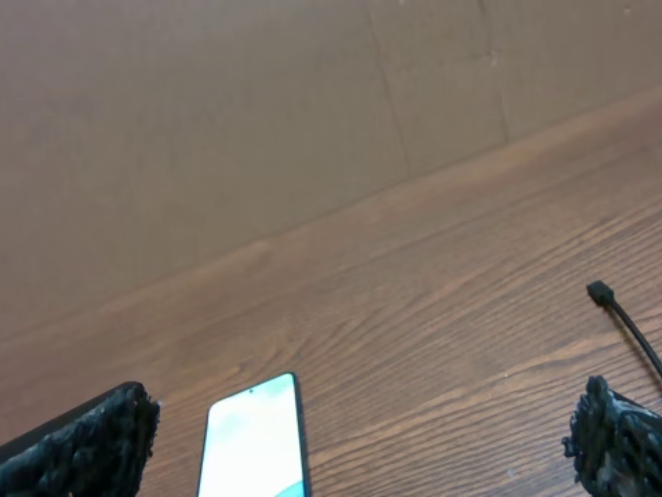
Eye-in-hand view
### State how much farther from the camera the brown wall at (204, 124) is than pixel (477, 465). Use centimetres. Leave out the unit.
32.2

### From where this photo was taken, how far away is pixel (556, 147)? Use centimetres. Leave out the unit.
55.4

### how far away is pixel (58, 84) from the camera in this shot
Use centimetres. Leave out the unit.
53.8

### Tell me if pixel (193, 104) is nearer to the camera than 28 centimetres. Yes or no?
no

